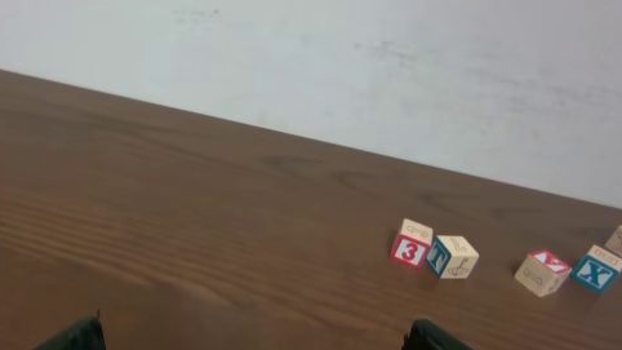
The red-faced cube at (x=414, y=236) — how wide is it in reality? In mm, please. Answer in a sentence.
To fit around the red-faced cube at (x=414, y=236), the fingers should spread 31 mm.
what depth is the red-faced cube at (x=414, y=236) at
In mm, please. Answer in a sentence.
The camera is separated from the red-faced cube at (x=414, y=236) by 391 mm.
